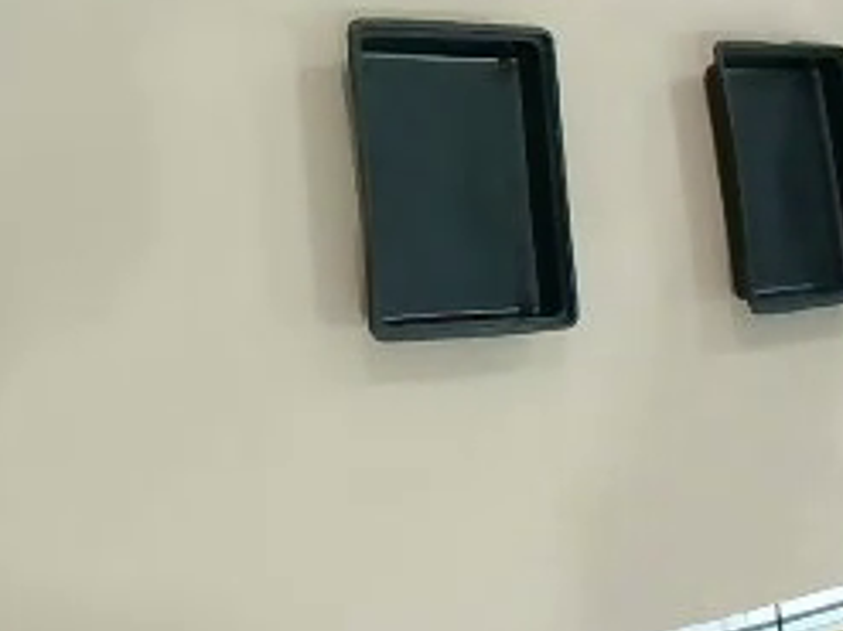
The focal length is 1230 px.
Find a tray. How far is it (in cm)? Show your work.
Location: (452, 100)
Opposite edges: (449, 25), (473, 334)
Size in the image = √((473 - 449)² + (334 - 25)²) = 310 px
Physical size ≈ 18.7 cm
Depth = focal length × physical size / size in the image = 1230 × 18.7 / 310 = 74.2 cm
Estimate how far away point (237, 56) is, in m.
0.700
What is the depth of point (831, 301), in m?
0.828
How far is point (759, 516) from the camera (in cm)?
82.9
